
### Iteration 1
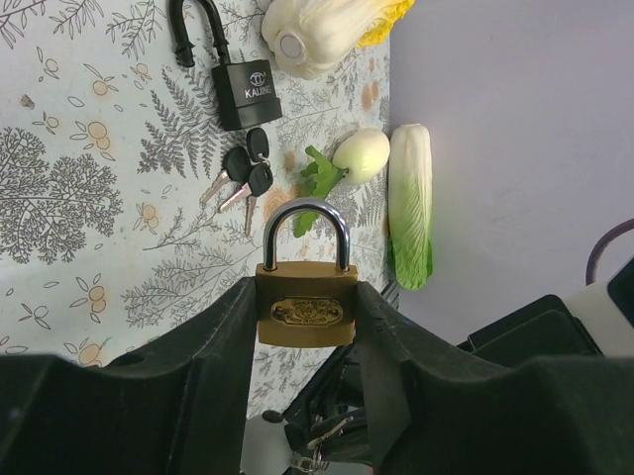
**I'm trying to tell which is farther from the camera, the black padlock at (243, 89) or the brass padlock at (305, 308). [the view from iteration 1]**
The more distant is the black padlock.


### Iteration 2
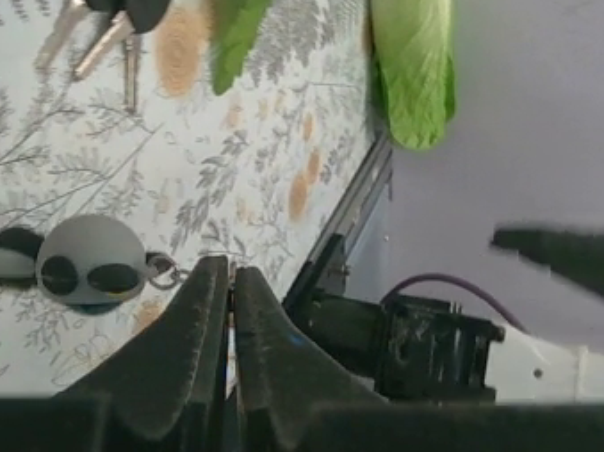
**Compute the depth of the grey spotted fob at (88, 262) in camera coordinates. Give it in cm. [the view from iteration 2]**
It's about 16.4 centimeters away.


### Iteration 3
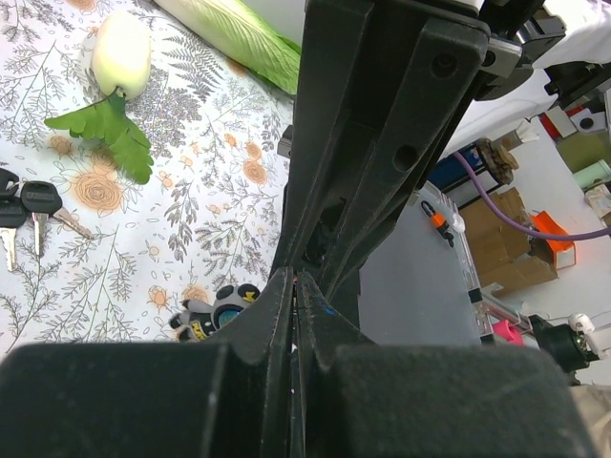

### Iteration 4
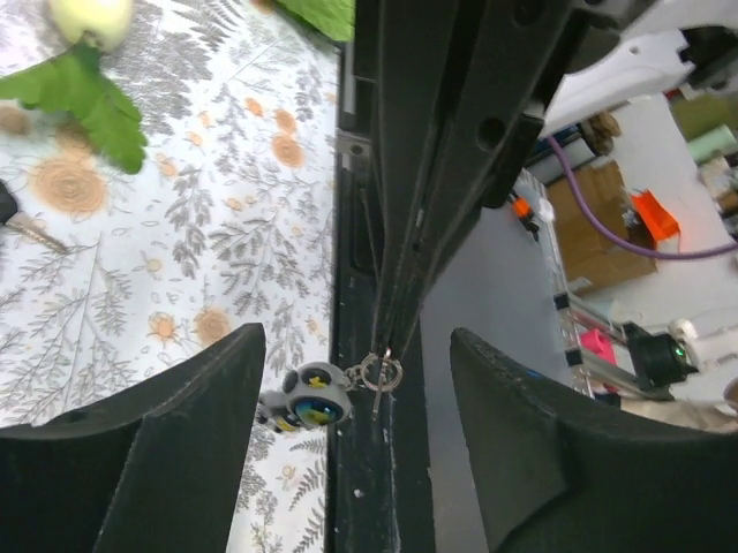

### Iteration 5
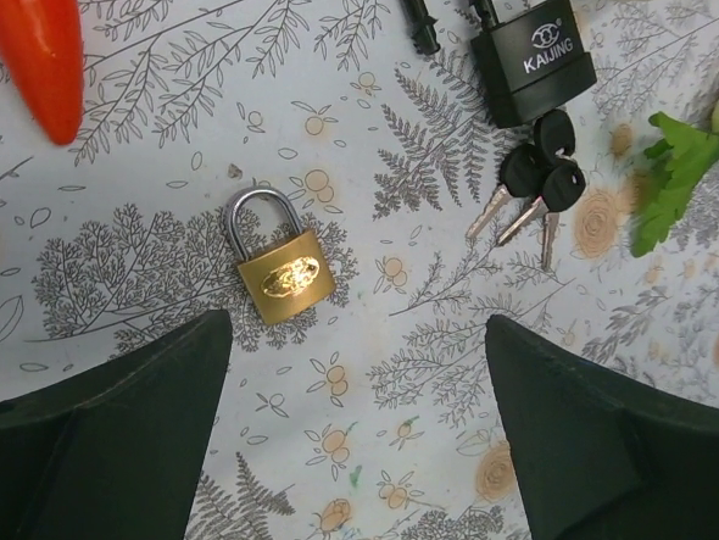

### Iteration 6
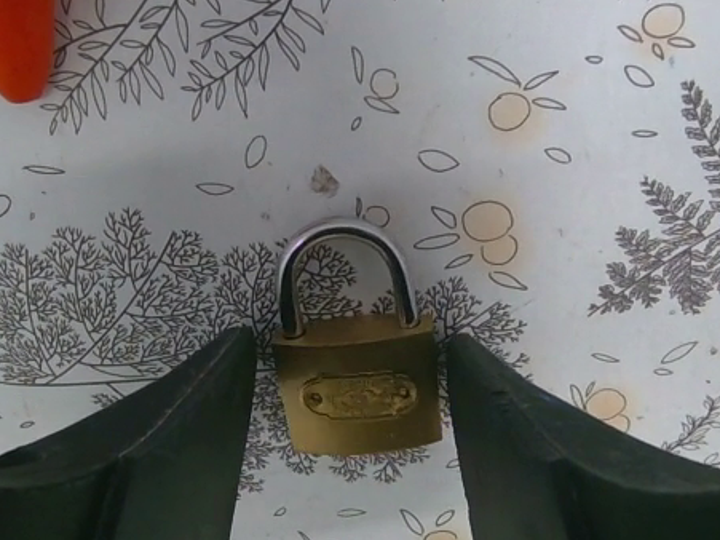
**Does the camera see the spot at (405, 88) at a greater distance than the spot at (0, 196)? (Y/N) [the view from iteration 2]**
Y

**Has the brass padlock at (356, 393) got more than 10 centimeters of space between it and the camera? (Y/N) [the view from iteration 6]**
Y

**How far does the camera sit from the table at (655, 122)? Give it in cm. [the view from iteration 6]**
Approximately 13.1 centimeters.

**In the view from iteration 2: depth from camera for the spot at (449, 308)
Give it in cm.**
Estimated at 55.4 centimeters.

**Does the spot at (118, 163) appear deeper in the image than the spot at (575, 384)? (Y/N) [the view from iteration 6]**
N

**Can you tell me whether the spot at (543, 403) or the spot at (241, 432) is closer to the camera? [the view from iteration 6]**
The nearer one is the spot at (543, 403).

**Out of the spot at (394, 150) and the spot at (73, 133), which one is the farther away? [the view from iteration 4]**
It's the spot at (73, 133).

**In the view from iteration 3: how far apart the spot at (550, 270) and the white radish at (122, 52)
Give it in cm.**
Roughly 225.0 centimeters.

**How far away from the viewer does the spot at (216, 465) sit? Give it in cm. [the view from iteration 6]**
Maybe 11.2 centimeters.

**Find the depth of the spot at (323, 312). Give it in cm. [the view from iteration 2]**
57.8 centimeters.

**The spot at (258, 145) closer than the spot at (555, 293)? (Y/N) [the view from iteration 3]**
Y

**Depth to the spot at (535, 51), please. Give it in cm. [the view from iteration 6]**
12.5 centimeters.

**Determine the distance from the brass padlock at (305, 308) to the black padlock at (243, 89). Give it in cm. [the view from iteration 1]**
Best guess: 21.6 centimeters.

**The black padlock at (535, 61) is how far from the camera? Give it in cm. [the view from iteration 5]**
It's 22.9 centimeters away.

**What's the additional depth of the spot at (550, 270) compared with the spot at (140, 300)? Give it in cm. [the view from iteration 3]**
It's 164.8 centimeters farther away.

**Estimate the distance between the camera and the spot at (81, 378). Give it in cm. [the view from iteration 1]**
About 3.3 centimeters from the camera.

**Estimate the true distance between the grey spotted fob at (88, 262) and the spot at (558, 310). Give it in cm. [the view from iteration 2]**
Looks like 78.5 centimeters.

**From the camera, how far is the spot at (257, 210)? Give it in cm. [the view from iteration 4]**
The camera is 42.6 centimeters from the spot at (257, 210).

